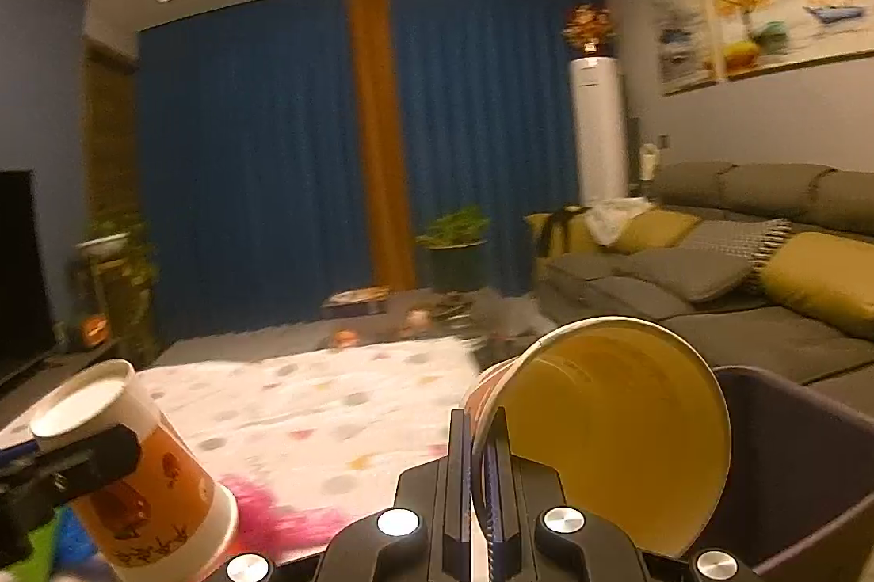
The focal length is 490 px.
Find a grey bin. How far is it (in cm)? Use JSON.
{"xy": [815, 481], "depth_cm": 30.5}
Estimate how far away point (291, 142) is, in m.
3.00
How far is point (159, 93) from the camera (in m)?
2.69
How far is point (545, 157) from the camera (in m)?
3.39
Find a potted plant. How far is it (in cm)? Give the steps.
Location: (454, 241)
Edges: (429, 262), (485, 244)
Apparent span = √((485 - 429)² + (262 - 244)²) = 59 px
True span ≈ 17.7 cm
Distance = focal length × true span / apparent span = 490 × 17.7 / 59 = 147.0 cm
